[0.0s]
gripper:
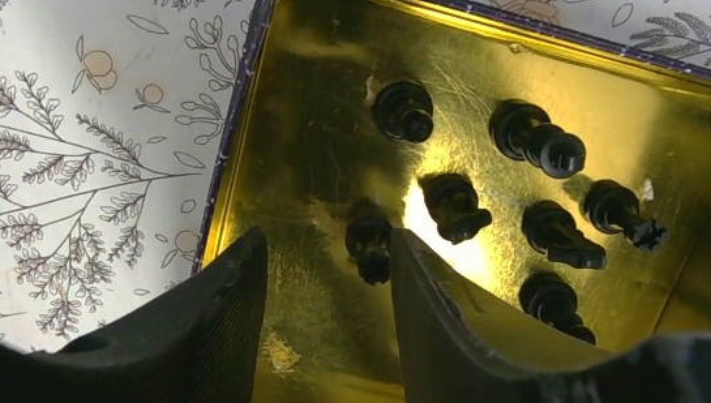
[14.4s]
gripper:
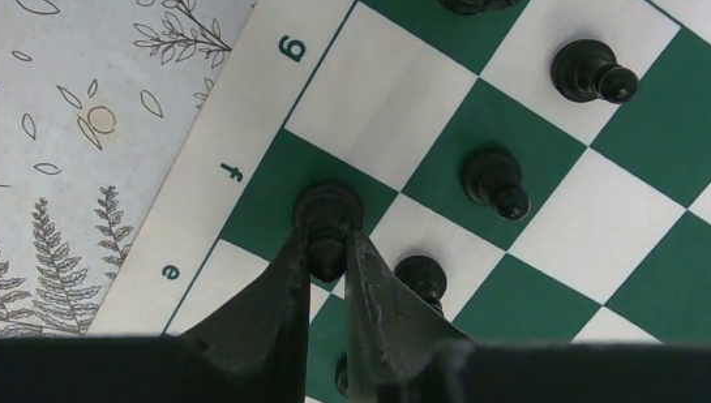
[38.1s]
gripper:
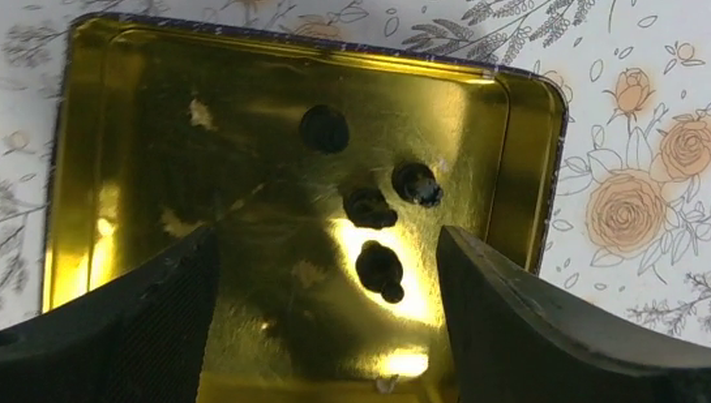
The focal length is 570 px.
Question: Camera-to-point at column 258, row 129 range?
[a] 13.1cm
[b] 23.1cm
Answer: b

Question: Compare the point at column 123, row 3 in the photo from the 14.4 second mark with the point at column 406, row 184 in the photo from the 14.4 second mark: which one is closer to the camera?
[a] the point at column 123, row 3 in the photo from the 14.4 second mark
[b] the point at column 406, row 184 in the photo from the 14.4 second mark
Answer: a

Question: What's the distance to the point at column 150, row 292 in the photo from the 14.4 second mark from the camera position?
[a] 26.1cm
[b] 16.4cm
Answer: b

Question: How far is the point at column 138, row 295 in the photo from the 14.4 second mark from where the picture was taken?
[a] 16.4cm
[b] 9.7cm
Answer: a

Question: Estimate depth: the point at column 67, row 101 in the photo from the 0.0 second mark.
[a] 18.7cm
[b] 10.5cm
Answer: a

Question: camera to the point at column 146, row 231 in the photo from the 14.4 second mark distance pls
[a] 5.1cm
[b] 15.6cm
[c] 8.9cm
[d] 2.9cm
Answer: b

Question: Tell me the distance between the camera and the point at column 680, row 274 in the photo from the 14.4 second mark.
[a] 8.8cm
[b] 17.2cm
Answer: b

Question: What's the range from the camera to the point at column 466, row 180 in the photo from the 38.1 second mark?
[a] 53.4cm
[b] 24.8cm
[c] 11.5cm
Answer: b

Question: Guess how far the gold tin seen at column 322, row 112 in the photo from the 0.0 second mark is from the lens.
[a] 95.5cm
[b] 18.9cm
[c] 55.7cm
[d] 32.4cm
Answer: b

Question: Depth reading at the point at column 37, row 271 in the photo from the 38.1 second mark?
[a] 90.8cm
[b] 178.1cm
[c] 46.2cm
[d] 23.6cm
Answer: d

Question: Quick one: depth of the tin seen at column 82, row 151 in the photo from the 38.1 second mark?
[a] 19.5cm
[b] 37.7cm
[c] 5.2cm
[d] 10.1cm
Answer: a

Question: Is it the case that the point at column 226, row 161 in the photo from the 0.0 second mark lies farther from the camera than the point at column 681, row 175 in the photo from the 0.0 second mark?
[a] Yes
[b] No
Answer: b

